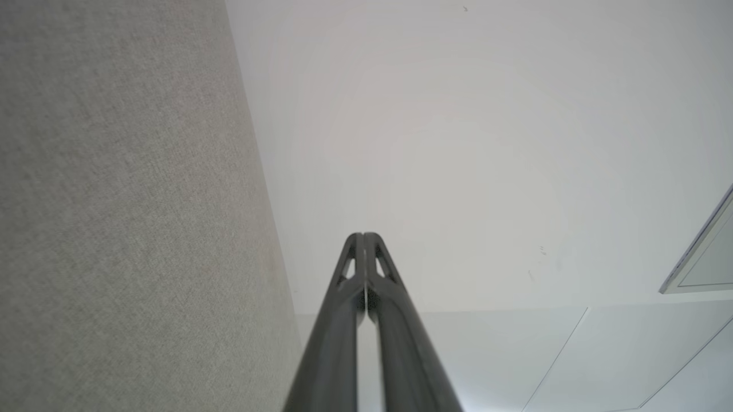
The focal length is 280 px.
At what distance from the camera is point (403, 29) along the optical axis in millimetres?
466

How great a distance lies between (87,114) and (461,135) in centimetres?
53.4

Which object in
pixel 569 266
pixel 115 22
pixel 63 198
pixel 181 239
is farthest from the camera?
pixel 569 266

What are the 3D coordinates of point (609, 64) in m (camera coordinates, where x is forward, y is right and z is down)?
(0.461, 0.418, -0.268)

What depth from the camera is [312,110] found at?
1.744ft

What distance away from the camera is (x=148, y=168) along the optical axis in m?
0.175

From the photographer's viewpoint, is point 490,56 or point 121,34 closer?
point 121,34

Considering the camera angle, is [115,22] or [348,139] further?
[348,139]

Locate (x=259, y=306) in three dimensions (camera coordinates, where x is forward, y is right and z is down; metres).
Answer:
(0.341, -0.133, 0.107)

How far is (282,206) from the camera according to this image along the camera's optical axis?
639mm

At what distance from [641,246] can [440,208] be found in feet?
1.666

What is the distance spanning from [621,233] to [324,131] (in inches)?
27.91

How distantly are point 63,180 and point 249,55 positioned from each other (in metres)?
0.450

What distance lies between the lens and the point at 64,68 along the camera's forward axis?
12.4 cm

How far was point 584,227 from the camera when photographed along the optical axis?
0.623m

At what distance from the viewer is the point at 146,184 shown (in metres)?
0.173

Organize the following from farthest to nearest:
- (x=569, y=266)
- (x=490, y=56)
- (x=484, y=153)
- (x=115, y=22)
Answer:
1. (x=569, y=266)
2. (x=484, y=153)
3. (x=490, y=56)
4. (x=115, y=22)

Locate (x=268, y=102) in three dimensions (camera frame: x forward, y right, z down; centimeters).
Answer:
(52.4, -18.6, -22.1)

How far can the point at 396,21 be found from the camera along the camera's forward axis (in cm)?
46.0

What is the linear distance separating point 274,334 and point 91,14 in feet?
1.218

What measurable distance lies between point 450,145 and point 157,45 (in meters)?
0.483

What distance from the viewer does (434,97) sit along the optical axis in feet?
1.683

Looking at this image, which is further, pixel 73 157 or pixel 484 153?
pixel 484 153
